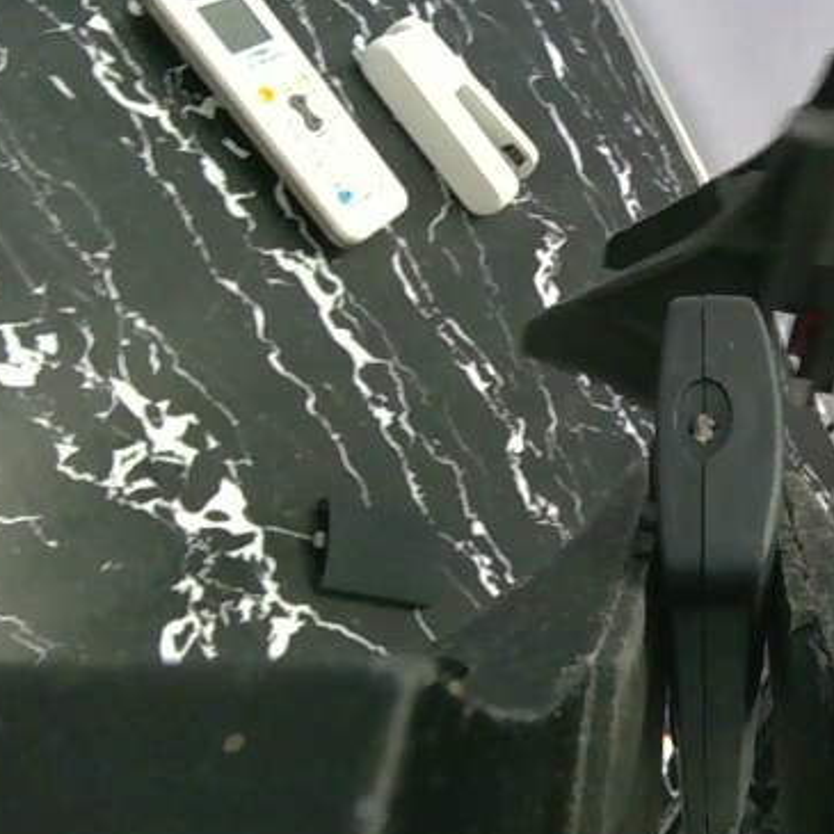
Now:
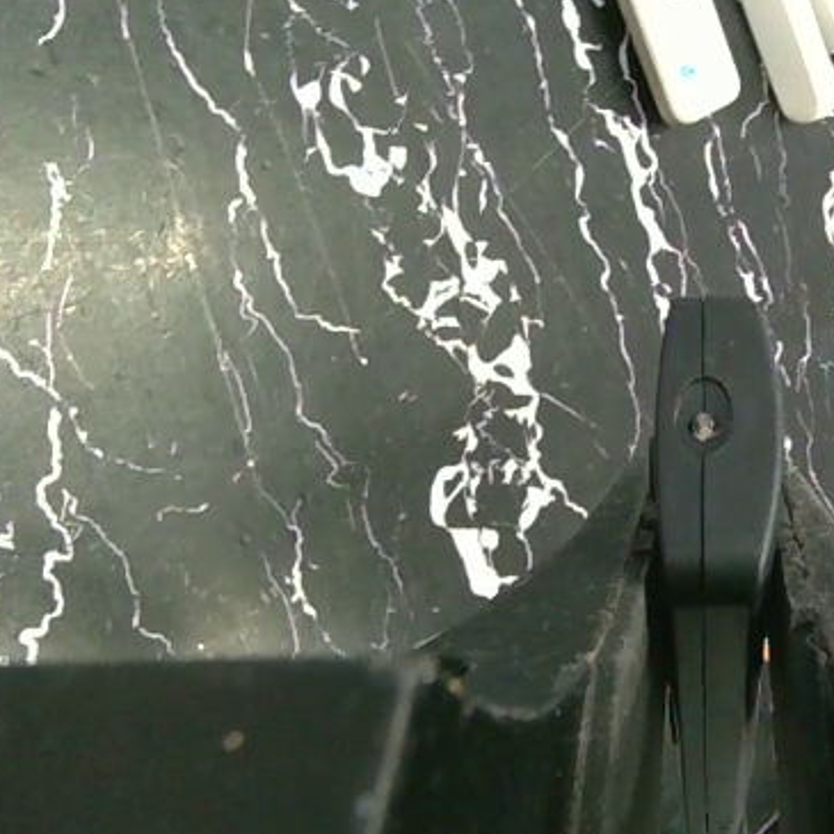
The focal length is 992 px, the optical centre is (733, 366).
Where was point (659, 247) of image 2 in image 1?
[364, 362]
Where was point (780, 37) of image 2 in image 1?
[443, 143]
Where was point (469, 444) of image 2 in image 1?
[194, 594]
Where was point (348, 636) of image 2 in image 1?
hidden
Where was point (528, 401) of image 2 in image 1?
[252, 537]
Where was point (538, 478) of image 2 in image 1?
[280, 608]
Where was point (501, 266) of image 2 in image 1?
[190, 419]
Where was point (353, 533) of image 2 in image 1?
hidden
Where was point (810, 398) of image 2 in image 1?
[567, 463]
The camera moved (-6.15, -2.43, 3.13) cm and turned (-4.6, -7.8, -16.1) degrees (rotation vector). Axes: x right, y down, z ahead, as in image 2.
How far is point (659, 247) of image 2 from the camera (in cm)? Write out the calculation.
Same point in image 1: (364, 362)
Lens distortion: small
With the camera's turn undone = (364, 362) rotated by (4.6, 7.8, 16.1) degrees = (533, 204)
Disparity in x = 533 − 659 = -126 px
Pixels from centre = 533 − 733 = -200 px
Depth = (focal length × move right − pixels from centre × move ahead) / disparity = (992 × (-6.15) − (-200) × 3.13) / (-126) = (-6100.8 − (-626)) / (-126) = -5474.8 / (-126) = 43.5 cm
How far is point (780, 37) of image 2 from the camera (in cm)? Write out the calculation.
Same point in image 1: (443, 143)
Lens distortion: small
With the camera's turn undone = (443, 143) rotated by (4.6, 7.8, 16.1) degrees = (661, 12)
Disparity in x = 661 − 780 = -119 px
Pixels from centre = 661 − 733 = -72 px
Depth = (focal length × move right − pixels from centre × move ahead) / disparity = (992 × (-6.15) − (-72) × 3.13) / (-119) = (-6100.8 − (-225.36)) / (-119) = -5875.44 / (-119) = 49.4 cm
